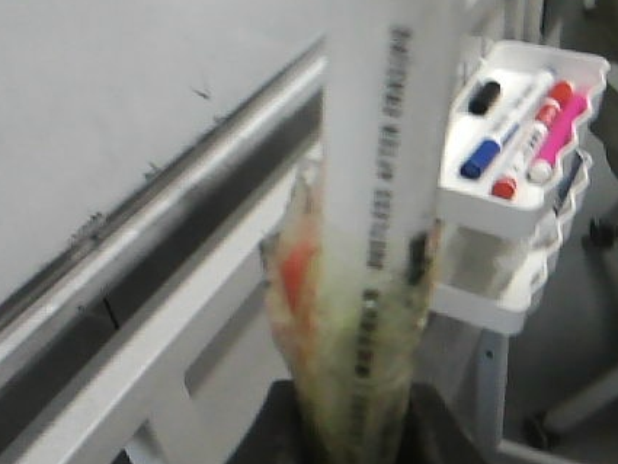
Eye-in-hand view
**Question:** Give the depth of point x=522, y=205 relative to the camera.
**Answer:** Roughly 412 mm from the viewpoint.

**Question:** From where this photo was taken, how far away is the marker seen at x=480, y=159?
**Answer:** It's roughly 462 mm from the lens.

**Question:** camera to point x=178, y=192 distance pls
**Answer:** The camera is 228 mm from point x=178, y=192.

